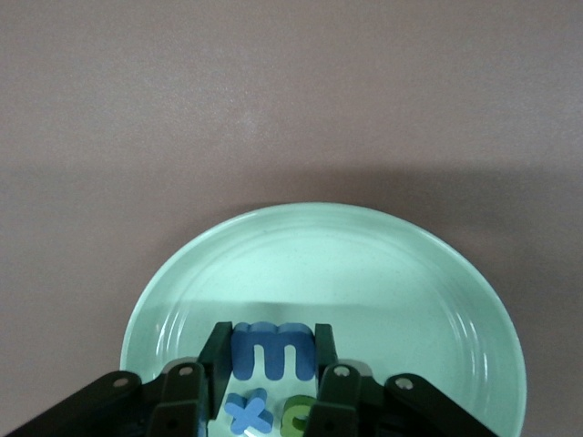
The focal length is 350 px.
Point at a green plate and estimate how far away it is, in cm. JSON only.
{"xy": [407, 307], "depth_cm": 18.4}
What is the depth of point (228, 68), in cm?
17.2
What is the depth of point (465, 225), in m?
0.178
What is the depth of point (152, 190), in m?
0.187
